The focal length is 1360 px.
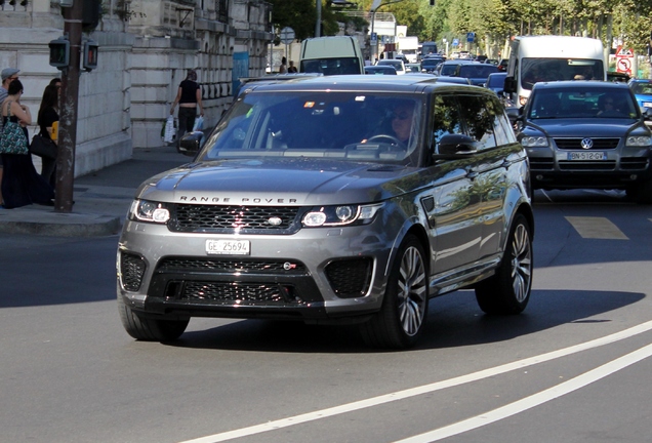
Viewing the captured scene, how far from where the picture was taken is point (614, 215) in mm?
19000

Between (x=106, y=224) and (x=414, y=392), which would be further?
(x=106, y=224)

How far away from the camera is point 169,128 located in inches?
1112

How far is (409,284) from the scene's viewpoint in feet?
27.4

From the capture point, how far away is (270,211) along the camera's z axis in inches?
306

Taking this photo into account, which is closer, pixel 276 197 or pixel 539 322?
pixel 276 197

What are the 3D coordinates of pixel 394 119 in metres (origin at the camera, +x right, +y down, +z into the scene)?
(0.45, -0.68, 9.04)

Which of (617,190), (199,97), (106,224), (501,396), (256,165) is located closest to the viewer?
(501,396)

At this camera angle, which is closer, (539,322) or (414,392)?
(414,392)

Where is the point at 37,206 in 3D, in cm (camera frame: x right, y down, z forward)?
(-387, -20, 1820)

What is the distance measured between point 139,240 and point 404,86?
7.56 ft

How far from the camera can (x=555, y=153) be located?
785 inches

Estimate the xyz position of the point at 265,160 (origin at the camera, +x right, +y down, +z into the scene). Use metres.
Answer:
(-0.39, -0.39, 8.72)

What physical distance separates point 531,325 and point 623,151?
35.1 feet

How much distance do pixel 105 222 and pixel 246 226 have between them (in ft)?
28.4

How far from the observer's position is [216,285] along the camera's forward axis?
7859mm

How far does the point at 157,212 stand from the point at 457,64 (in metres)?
53.2

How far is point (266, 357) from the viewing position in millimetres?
8180

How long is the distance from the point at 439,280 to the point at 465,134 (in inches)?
48.8

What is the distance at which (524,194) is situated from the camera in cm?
1057

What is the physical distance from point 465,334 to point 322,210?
195cm

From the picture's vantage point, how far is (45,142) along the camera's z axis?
18234mm

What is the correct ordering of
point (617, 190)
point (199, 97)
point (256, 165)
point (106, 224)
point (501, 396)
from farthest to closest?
1. point (199, 97)
2. point (617, 190)
3. point (106, 224)
4. point (256, 165)
5. point (501, 396)
